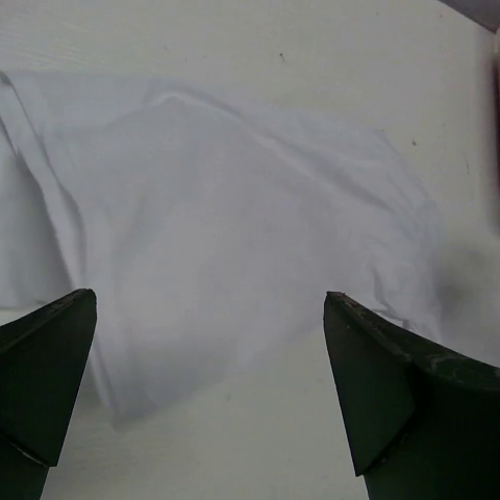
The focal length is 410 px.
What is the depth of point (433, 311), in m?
0.48
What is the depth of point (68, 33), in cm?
30.8
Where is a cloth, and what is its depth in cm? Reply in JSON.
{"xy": [210, 213], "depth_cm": 35.3}
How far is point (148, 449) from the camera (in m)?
0.31
